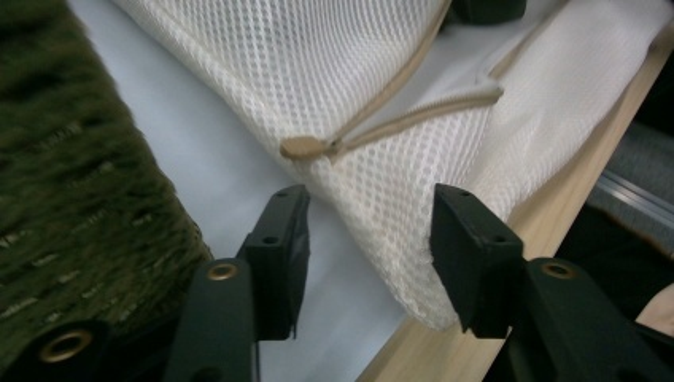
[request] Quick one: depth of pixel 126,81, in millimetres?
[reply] 198 mm
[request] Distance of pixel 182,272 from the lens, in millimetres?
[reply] 115 mm
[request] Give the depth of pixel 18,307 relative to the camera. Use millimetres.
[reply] 76 mm
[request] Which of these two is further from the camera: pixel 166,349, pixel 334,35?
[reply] Pixel 334,35
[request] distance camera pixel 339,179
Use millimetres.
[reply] 120 mm
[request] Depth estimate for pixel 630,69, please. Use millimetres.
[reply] 231 mm
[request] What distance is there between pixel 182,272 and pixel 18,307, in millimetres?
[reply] 43 mm
